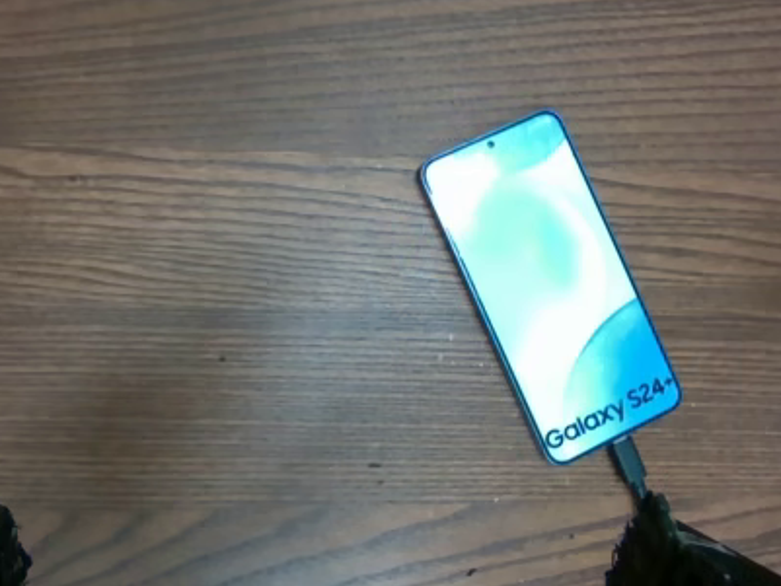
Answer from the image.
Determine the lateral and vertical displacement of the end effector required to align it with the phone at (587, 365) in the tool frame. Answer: right: 12.2 cm / down: 8.0 cm
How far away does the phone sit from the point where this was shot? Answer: roughly 29.9 cm
